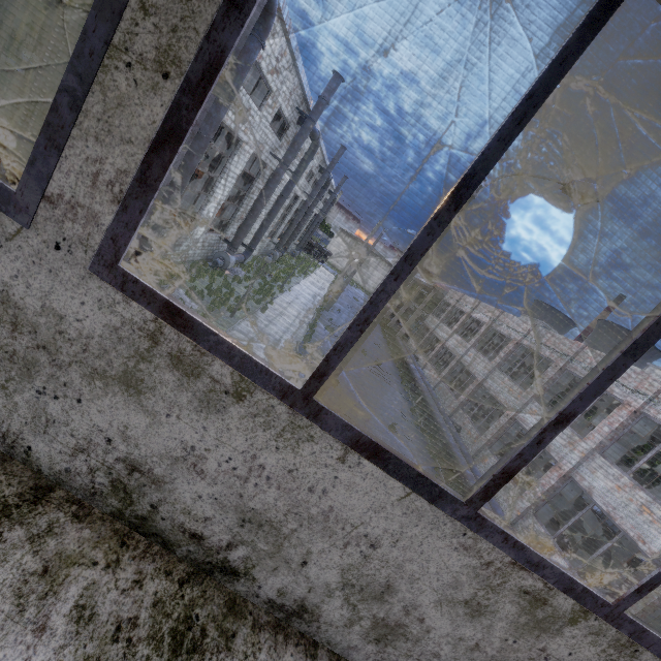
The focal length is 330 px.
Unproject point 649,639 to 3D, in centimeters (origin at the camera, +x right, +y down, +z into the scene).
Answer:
(121, 118, 126)

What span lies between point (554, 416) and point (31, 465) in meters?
1.85

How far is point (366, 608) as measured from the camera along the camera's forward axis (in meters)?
1.30

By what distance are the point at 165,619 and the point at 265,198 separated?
2118 cm

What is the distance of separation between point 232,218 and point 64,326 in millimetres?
21793

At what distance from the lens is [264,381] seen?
109 cm

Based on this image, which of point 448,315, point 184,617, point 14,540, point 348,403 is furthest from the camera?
point 448,315

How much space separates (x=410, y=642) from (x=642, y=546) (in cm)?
1340

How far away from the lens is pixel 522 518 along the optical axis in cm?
1361

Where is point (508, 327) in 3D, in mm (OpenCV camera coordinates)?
(12449, -180, 23094)

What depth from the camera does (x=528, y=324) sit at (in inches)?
827

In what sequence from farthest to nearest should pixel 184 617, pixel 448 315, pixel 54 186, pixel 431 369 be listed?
pixel 448 315, pixel 431 369, pixel 184 617, pixel 54 186

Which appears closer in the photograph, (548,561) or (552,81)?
(552,81)

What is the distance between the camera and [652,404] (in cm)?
1203

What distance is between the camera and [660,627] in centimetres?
1389

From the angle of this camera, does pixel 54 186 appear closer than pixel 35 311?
Yes

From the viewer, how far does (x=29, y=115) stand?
15375 mm

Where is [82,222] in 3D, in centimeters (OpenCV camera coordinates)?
(-75, -32, 100)

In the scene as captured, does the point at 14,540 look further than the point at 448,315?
No

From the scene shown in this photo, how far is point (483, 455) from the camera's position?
1761cm

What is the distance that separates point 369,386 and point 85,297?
19824 millimetres

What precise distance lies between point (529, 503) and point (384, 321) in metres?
37.5

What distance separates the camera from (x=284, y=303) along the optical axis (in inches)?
949
